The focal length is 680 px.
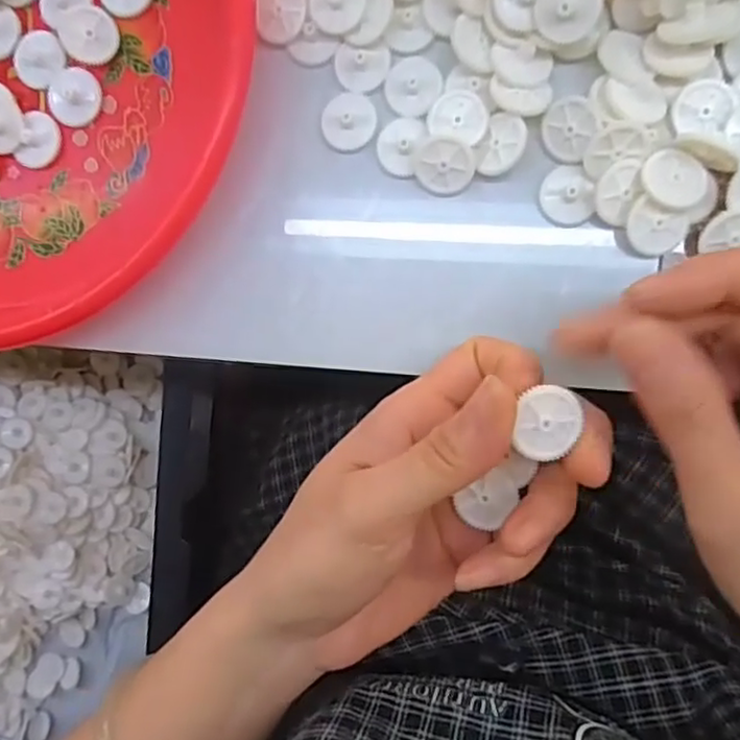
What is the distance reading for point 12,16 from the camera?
272mm

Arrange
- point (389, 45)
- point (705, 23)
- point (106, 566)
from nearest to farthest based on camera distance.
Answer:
point (705, 23) < point (389, 45) < point (106, 566)

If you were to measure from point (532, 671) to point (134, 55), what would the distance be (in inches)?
11.98

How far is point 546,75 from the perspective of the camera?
0.247m

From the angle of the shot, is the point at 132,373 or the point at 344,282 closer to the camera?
the point at 344,282

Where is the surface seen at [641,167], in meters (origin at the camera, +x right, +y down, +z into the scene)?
(0.093, -0.069, 0.239)

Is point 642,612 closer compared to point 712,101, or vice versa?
point 712,101

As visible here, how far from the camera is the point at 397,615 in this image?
0.238 meters

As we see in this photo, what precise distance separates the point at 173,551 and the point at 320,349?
18.6 cm

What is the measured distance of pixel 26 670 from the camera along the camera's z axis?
507 millimetres

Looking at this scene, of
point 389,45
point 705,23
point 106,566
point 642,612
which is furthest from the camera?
point 106,566

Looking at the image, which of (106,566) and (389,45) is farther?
(106,566)

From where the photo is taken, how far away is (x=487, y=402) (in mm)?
194

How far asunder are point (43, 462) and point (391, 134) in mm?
343

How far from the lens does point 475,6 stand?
0.800 ft

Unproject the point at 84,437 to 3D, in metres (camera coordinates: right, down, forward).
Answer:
(-0.196, 0.046, 0.459)

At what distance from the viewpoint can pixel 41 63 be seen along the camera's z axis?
0.889 feet

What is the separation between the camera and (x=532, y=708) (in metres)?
0.237

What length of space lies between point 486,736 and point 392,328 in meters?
0.149

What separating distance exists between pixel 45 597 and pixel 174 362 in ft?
0.748

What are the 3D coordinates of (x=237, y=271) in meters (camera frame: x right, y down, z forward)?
(-0.052, -0.039, 0.266)

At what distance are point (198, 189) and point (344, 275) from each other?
0.208 ft

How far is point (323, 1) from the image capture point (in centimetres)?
25.5
